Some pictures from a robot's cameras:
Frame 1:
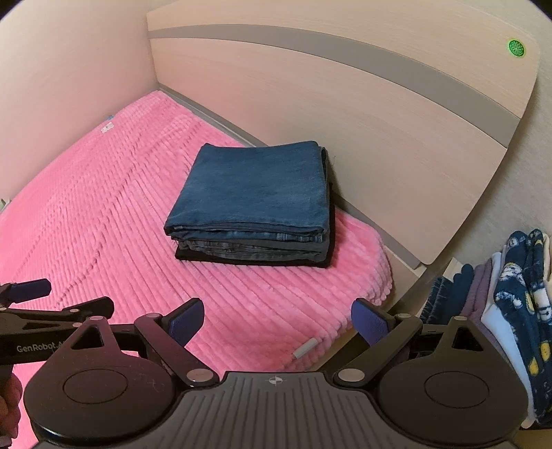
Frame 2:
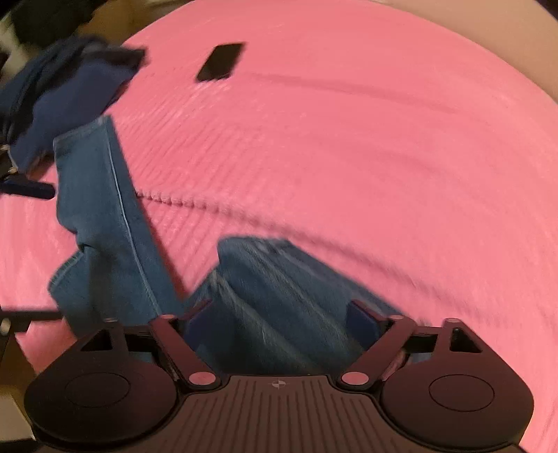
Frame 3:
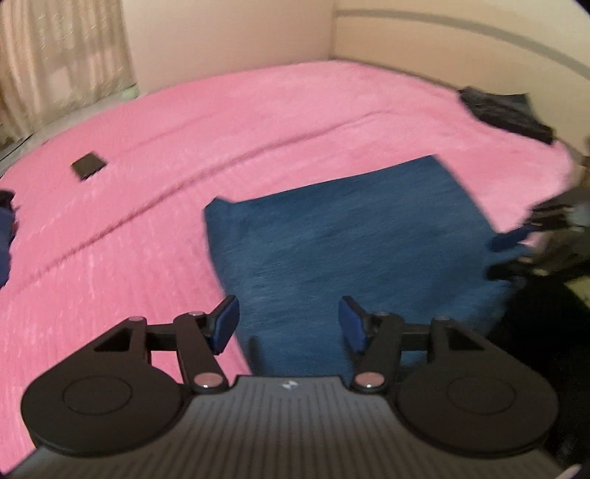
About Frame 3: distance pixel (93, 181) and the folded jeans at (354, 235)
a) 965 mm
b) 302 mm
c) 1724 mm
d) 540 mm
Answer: d
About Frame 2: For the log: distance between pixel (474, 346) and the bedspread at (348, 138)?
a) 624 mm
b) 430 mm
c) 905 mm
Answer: b
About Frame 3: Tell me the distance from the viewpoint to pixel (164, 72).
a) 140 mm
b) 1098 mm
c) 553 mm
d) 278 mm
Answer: b
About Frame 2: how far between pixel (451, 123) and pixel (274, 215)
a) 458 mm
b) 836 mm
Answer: a
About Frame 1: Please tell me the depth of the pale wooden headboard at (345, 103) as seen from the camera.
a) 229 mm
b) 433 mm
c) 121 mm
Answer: b
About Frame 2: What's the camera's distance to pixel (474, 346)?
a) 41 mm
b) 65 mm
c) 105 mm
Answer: b
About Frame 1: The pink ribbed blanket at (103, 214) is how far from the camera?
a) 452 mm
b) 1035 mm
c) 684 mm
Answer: c
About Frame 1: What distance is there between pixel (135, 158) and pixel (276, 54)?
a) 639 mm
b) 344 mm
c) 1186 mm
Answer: a
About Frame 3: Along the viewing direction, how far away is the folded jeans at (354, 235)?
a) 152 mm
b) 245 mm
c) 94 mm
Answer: b
